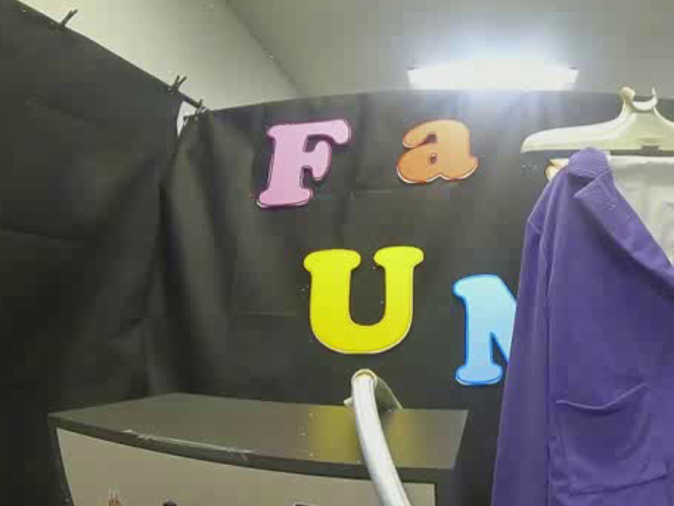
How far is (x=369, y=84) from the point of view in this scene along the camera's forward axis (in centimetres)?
343.2

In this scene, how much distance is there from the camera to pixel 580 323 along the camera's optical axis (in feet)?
1.738

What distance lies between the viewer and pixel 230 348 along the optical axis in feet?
4.122

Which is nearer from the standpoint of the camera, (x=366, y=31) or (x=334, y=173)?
(x=334, y=173)

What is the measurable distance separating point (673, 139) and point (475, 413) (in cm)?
81.5

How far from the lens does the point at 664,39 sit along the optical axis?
2.188 metres

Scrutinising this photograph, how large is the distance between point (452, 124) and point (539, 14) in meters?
1.692

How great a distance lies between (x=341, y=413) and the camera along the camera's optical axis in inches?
25.28

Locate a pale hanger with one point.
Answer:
(640, 130)

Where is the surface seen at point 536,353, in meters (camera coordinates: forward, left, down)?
(0.549, -0.244, 0.141)

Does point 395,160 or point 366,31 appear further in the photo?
point 366,31

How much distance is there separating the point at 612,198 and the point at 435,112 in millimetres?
920

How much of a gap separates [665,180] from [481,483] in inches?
33.71

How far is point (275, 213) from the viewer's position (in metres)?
1.371

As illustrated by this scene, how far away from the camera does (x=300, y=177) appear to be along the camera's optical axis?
1387mm

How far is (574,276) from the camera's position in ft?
1.807

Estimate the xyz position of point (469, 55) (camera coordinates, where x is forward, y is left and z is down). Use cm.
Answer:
(289.4, -75.9, -153.0)

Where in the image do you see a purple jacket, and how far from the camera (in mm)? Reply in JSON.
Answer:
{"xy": [654, 351], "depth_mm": 481}

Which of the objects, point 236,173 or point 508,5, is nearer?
point 236,173
